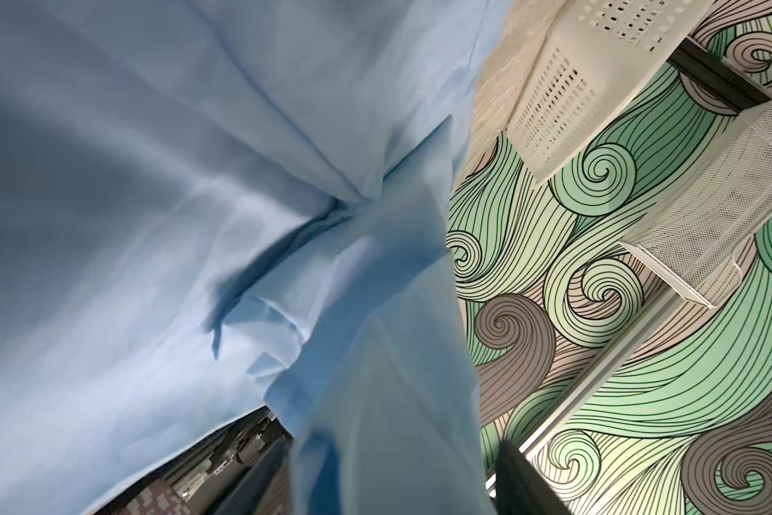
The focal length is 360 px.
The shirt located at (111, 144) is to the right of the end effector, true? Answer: no
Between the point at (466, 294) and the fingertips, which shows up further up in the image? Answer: the point at (466, 294)
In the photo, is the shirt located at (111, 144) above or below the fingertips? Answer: above
